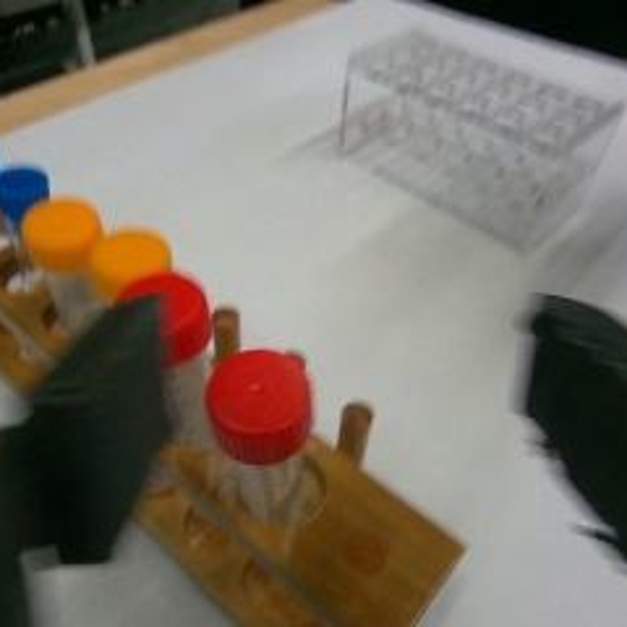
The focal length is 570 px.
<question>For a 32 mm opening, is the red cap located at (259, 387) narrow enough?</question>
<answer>yes</answer>
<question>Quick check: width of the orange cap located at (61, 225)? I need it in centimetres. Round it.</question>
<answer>A grasp on the orange cap located at (61, 225) requires a jaw opening of about 2 cm.</answer>
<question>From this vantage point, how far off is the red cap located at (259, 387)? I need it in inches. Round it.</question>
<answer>The red cap located at (259, 387) appears at a camera distance of 4 in.</answer>
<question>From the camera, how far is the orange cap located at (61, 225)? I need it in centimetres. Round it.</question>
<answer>The range from the camera to the orange cap located at (61, 225) is 16 cm.</answer>
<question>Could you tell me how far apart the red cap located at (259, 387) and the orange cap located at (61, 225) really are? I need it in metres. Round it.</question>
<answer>The distance separating the red cap located at (259, 387) and the orange cap located at (61, 225) is roughly 0.08 m.</answer>
